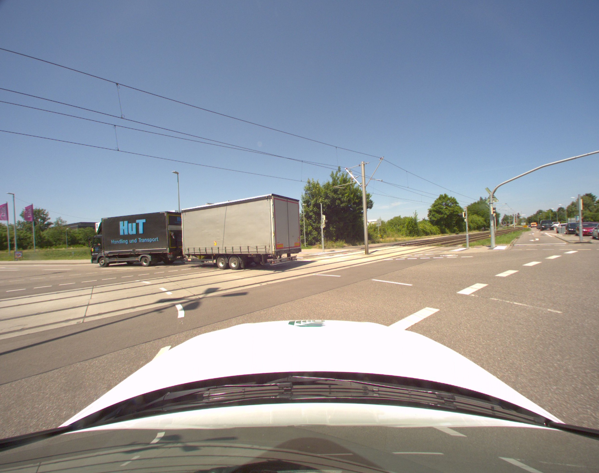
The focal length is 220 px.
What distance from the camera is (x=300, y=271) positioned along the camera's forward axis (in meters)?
10.6

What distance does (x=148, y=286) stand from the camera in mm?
8811

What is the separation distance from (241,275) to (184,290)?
9.06 feet

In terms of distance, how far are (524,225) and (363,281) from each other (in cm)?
8374

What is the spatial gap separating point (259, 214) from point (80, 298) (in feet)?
23.3

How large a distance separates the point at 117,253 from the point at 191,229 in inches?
287

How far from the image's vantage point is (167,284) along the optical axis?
8.94m

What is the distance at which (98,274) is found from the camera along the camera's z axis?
12.8 m

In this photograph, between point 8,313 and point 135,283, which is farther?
point 135,283

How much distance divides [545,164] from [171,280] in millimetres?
24287

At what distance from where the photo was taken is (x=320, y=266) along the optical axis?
12062 mm

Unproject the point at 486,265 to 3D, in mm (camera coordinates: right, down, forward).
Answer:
(7426, 1204, 9090)

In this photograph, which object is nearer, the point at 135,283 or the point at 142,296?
the point at 142,296

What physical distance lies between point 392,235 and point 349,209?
47.7 ft

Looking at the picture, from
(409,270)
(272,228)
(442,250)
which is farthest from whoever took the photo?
(442,250)

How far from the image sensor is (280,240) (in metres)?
10.7

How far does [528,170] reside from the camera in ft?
52.7

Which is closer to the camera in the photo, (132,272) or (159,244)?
(132,272)

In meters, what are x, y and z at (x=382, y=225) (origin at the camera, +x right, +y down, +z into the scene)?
(14.29, -1.77, 40.60)

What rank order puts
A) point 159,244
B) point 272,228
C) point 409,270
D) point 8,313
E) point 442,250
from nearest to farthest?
point 8,313 < point 409,270 < point 272,228 < point 159,244 < point 442,250

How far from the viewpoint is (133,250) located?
53.0 ft

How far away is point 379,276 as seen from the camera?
8.10 m

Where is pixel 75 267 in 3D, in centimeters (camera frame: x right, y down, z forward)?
(-1960, 270, 1927)
